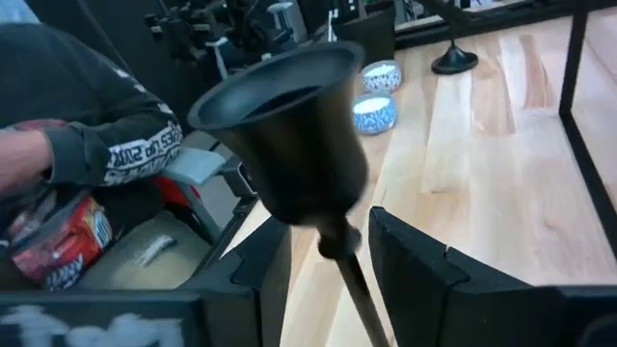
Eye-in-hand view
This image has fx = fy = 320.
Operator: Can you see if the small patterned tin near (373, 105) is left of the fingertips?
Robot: No.
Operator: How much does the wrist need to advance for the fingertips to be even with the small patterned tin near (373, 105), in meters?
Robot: 0.321
